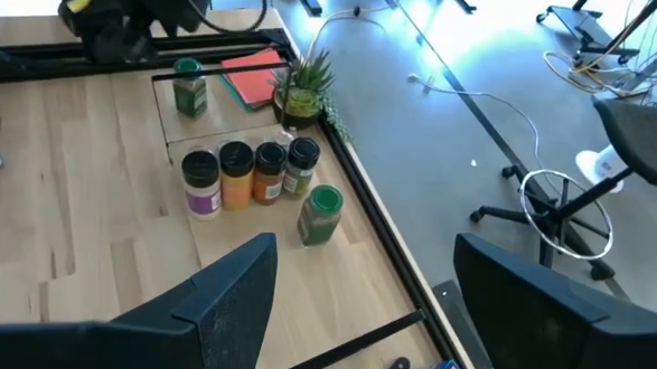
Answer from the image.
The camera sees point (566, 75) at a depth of 2.66 meters.
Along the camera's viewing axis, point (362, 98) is 2.03 meters out.
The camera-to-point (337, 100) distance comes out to 1.98 meters.
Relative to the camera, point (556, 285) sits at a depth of 0.07 meters.
